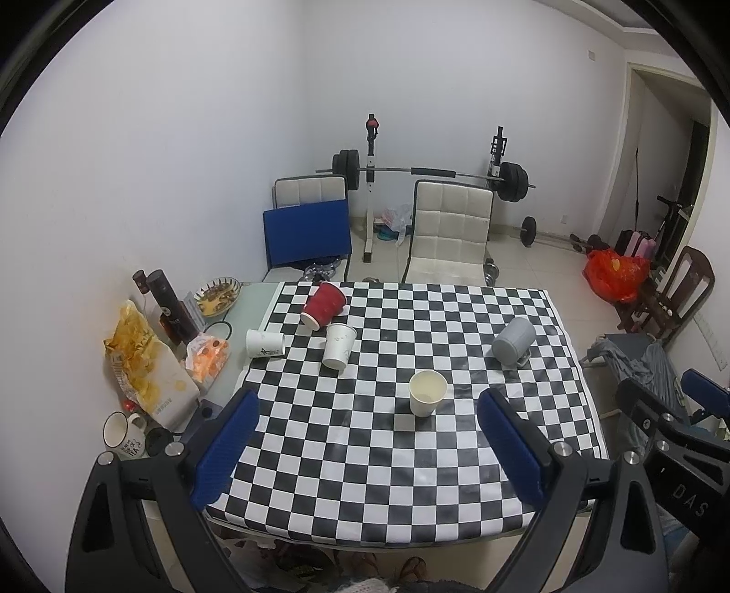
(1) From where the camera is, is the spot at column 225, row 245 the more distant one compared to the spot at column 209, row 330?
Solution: Yes.
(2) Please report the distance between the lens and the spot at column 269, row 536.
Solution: Close to 392mm.
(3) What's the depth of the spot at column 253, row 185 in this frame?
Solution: I'd say 1172mm.
